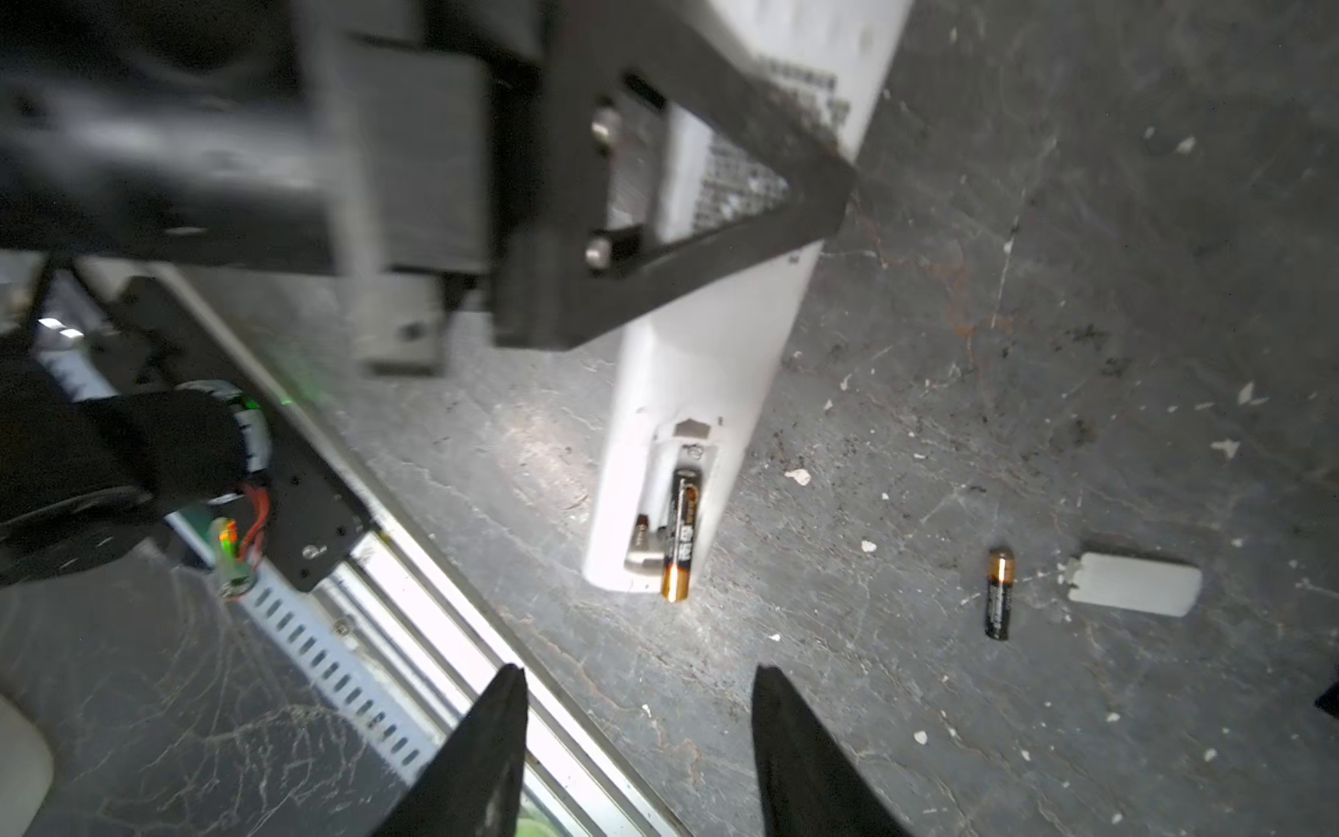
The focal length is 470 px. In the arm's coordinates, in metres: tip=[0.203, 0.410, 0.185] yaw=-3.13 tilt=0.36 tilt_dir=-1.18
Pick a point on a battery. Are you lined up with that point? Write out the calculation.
Battery: at (1001, 559)
Going straight down, the gripper lands at: (664, 544)
Gap right in the image ≈ 0.166 m
Gap up in the image ≈ -0.037 m
Image right, in the arm's axes = (cos(yaw), sin(yaw)) = (cos(-3.13), sin(-3.13)) = (-1.000, -0.012)
Image up, in the arm's axes = (-sin(yaw), cos(yaw)) = (0.012, -1.000)
Move = gap right × image right + gap up × image up = 0.166 × (-1.000, -0.012) + (-0.037) × (0.012, -1.000) = (-0.166, 0.035) m
Target = tip + move = (0.203, 0.410) + (-0.166, 0.035) = (0.037, 0.445) m
Length of the move = √((-0.166)² + 0.035²) = 0.170 m
Lined up (within 0.02 m)? 0.170 ≥ 0.02, so no
